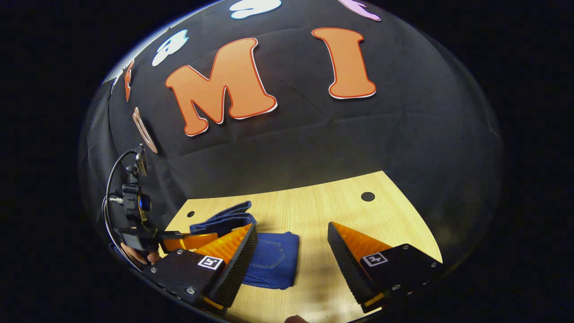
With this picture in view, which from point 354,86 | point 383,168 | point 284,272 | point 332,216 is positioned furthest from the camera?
point 383,168

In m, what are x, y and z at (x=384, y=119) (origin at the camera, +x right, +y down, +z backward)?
(0.333, -0.180, -0.393)

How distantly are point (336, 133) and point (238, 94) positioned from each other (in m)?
0.330

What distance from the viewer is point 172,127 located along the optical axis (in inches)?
15.87

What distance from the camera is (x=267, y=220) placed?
0.494 metres

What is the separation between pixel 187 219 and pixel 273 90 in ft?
2.535

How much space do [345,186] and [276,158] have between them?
317 millimetres

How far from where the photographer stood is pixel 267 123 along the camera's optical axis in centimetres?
41.4

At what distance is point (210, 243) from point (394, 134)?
0.622 m

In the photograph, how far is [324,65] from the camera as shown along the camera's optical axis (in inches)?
11.36

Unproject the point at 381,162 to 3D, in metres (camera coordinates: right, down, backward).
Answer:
(0.411, -0.012, -0.536)

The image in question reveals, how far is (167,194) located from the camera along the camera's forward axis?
2.028ft

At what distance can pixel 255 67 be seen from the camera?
0.293m

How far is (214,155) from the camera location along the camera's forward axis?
49.8 cm

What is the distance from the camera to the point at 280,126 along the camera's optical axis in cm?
42.3

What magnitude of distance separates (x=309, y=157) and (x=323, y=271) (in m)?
0.422

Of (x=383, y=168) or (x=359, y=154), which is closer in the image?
(x=359, y=154)

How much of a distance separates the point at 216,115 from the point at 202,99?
80 millimetres

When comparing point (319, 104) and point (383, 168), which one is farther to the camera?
point (383, 168)

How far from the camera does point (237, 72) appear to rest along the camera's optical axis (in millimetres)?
297

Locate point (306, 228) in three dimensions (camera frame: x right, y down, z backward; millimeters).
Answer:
(59, 234, -428)

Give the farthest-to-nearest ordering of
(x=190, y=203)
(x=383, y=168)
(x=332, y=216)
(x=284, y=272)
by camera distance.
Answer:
(x=190, y=203), (x=383, y=168), (x=332, y=216), (x=284, y=272)

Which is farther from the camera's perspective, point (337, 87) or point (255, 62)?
point (337, 87)
